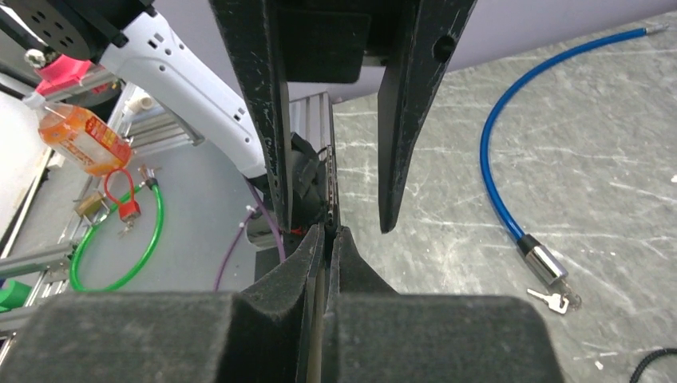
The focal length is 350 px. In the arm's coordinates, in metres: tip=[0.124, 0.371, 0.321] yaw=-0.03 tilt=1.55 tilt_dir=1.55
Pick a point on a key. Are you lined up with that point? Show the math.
Key: at (558, 302)
Going straight down, the gripper lands at: (416, 376)
Offset right in the image ≈ 0.164 m
Offset up in the image ≈ 0.064 m
Image right, in the arm's axes = (cos(yaw), sin(yaw)) = (cos(-0.03), sin(-0.03)) = (1.000, -0.030)
Image up, in the arm's axes = (-sin(yaw), cos(yaw)) = (0.030, 1.000)
Move = offset right * image right + offset up * image up = 0.164 * (1.000, -0.030) + 0.064 * (0.030, 1.000) = (0.166, 0.059) m
Target = tip + move = (0.124, 0.371) + (0.166, 0.059) = (0.290, 0.430) m
Distance to move = sqrt(0.166^2 + 0.059^2) = 0.176 m
Lined up (within 0.02 m)? 0.176 >= 0.02, so no
